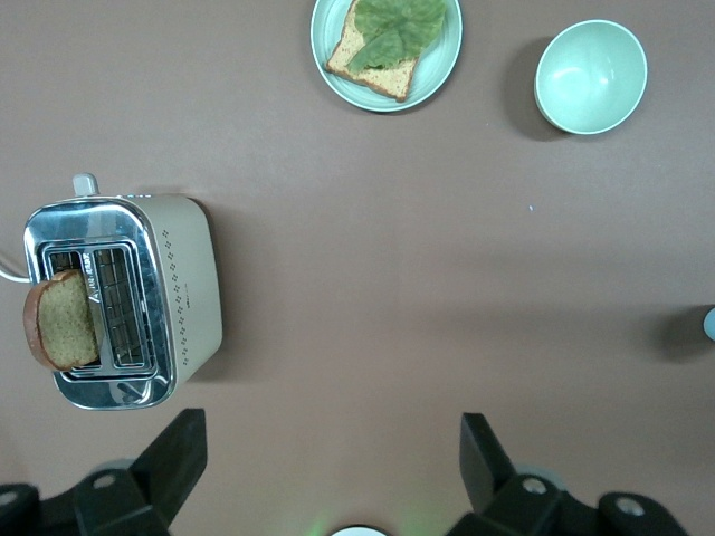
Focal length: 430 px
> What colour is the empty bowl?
The empty bowl is a pale mint green.
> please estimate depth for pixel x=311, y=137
Approx. 61.7 cm
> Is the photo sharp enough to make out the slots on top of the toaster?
Yes, the photo is sharp enough to see the toaster's slots clearly.
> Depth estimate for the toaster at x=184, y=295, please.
Approx. 54.1 cm
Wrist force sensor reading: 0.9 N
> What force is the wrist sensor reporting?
The wrist force sensor is reporting 0.9 N.
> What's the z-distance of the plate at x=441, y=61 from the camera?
Approx. 57.9 cm
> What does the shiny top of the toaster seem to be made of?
It seems to be made of polished metal.
